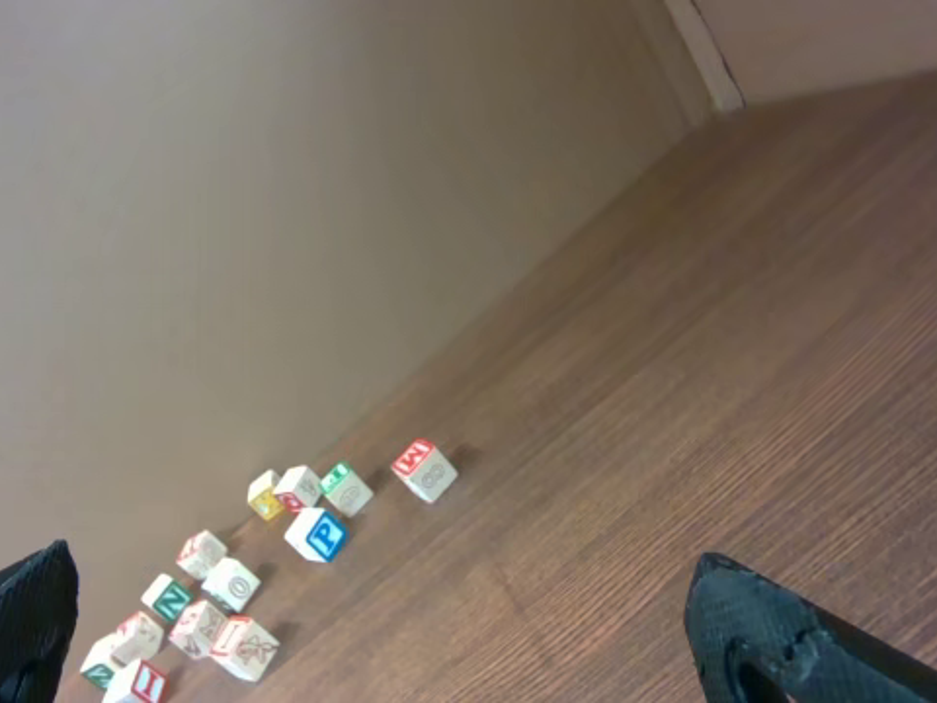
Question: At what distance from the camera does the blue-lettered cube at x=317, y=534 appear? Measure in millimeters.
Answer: 490 mm

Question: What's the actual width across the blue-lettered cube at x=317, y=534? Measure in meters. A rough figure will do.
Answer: 0.04 m

